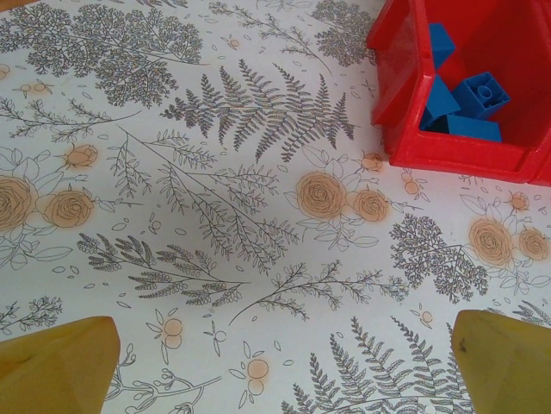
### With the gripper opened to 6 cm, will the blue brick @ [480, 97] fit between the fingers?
Yes.

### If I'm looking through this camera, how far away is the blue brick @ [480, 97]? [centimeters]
Roughly 27.3 cm.

